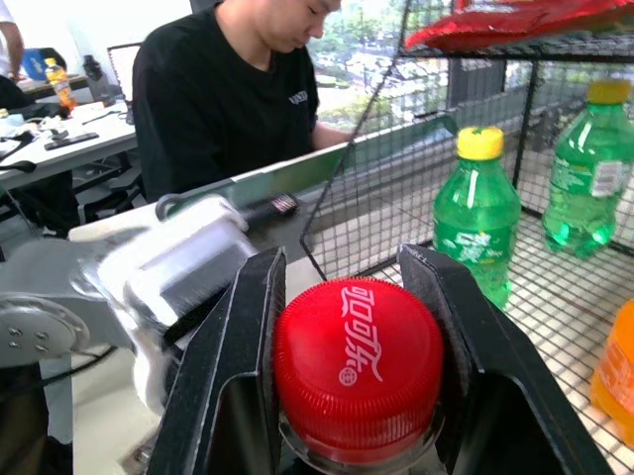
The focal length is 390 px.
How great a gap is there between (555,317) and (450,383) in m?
0.30

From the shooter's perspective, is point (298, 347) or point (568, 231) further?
point (568, 231)

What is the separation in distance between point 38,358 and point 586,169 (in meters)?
0.43

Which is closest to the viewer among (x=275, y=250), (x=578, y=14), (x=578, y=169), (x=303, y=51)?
(x=275, y=250)

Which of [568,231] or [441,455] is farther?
[568,231]

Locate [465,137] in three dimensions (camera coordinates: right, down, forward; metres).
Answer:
(0.100, -0.065, 0.254)

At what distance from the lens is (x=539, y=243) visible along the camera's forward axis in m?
0.39

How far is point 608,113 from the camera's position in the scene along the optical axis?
0.32 meters

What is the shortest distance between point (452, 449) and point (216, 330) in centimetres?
4.5

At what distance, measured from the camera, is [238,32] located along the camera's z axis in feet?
2.32

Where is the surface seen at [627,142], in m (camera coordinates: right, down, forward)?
(0.262, -0.078, 0.320)

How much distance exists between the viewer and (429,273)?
7.9 cm

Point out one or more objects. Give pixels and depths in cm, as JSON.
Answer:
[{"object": "black shirt", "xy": [229, 88], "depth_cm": 73.2}]

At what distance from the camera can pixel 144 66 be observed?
0.67 meters

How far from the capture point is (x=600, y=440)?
234mm

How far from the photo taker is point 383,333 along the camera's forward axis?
67 mm

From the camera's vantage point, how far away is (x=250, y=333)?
0.07 meters

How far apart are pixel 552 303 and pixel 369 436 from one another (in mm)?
323
